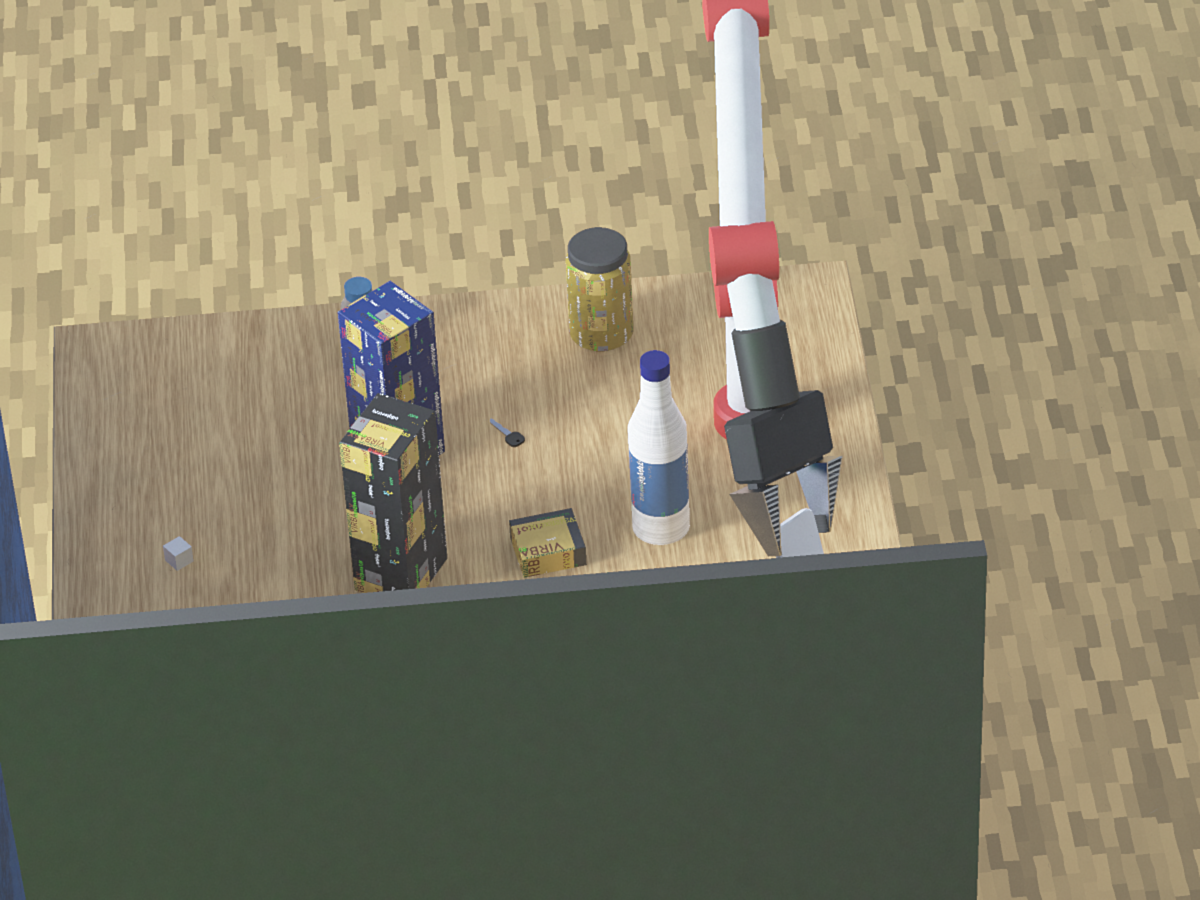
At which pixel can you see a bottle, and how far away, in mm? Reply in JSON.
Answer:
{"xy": [658, 457], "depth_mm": 4632}

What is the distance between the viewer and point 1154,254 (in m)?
6.256

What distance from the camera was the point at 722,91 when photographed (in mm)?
4437

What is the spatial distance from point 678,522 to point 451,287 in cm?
161.0

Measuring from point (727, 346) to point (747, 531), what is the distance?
198 millimetres

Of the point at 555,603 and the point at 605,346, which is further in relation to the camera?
the point at 605,346

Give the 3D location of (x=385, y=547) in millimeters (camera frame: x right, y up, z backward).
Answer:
(-218, -99, -4615)

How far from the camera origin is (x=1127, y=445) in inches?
235.34

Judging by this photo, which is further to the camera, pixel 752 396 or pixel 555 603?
pixel 752 396

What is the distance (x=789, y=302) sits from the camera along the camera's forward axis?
498.9 cm

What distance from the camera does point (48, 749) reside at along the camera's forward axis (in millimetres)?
4122

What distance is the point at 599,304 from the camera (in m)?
4.887

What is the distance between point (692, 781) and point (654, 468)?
1.675 feet

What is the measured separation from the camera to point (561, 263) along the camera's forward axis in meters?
6.289

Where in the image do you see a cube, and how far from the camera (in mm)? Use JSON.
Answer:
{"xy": [178, 553], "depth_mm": 4703}

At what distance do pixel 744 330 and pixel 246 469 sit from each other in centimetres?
73.1

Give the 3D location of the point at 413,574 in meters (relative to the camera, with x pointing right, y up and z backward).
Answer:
(-0.191, -0.127, -4.640)

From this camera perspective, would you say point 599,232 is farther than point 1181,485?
No

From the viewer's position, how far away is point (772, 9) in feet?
21.953
